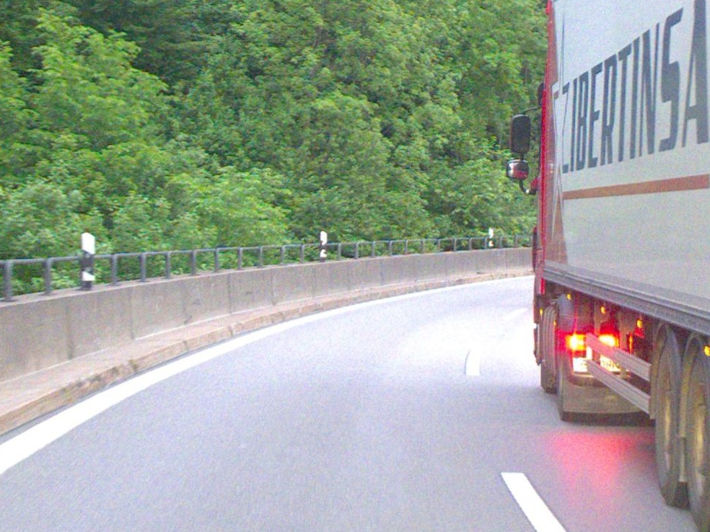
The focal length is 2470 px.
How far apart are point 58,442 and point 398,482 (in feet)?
10.8

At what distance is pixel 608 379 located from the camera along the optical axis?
19.4 meters

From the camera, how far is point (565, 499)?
48.3ft

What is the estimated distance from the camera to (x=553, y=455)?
1753 cm

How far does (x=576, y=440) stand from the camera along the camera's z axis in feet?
62.8

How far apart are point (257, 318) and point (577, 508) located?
24.4 meters

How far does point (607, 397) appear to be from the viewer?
19507 mm

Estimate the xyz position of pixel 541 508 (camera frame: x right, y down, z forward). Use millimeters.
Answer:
(1068, 1379, 14178)

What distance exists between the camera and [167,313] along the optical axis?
108 feet

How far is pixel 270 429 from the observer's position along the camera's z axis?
19.3 meters

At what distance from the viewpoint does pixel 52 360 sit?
79.1ft

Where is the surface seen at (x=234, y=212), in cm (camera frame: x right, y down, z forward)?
(-382, -169, 7849)

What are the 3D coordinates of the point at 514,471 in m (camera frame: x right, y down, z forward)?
(1.07, 1.37, 16.54)

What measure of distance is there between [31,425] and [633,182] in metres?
4.98

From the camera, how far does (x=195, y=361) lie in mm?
29289
